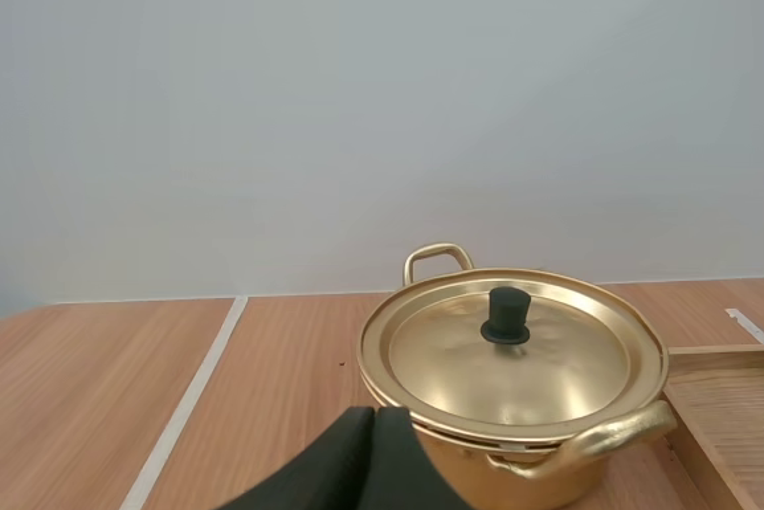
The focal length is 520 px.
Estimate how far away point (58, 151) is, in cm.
42.1
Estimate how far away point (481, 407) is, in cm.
24.6
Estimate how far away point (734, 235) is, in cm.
48.8
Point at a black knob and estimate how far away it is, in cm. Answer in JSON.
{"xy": [505, 317], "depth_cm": 27.6}
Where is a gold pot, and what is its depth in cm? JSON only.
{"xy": [518, 383], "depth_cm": 25.5}
